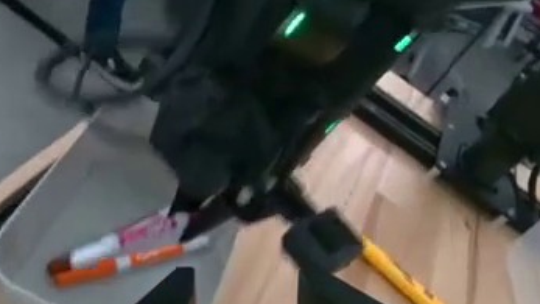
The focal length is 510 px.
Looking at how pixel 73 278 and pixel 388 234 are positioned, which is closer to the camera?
pixel 73 278

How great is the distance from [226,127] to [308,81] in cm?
4.7

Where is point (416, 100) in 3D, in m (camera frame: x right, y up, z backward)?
(0.220, 0.076, -0.817)

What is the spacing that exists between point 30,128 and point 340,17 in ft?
4.80

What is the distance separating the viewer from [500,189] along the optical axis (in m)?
0.71

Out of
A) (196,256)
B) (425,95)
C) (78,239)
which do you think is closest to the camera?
(78,239)

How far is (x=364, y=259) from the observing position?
1.708 ft

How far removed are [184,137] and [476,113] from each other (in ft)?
2.21

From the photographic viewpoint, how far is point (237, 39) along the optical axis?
228 millimetres

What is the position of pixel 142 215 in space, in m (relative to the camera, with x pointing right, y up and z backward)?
(-0.109, -0.054, -0.415)

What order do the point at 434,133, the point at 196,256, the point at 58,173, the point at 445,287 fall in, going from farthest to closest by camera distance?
the point at 434,133, the point at 445,287, the point at 196,256, the point at 58,173

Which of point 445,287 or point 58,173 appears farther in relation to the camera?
point 445,287

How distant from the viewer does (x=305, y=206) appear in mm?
308

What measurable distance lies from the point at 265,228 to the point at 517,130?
1.143 feet

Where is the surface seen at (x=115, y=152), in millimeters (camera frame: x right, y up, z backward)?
(-132, 0, -421)

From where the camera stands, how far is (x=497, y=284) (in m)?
0.61

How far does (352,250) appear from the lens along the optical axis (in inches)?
11.51

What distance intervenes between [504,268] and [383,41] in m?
0.48

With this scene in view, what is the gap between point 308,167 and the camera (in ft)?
1.92

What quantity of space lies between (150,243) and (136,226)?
1.9 cm

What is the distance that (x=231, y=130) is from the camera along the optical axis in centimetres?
25.8

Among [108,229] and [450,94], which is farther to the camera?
[450,94]

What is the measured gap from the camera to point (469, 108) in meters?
0.83
